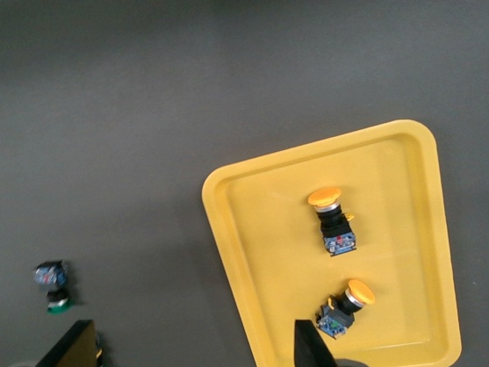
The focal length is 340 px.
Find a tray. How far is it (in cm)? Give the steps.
Location: (278, 228)
Edges: (232, 291), (448, 237)
Span in the image = √((448 - 232)² + (291 - 237)²) = 223 px
Real span ≈ 26.4 cm
Distance from the camera = focal length × real span / span in the image = 340 × 26.4 / 223 = 40.3 cm
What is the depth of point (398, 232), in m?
0.420
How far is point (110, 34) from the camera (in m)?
0.412
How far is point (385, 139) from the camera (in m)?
0.384
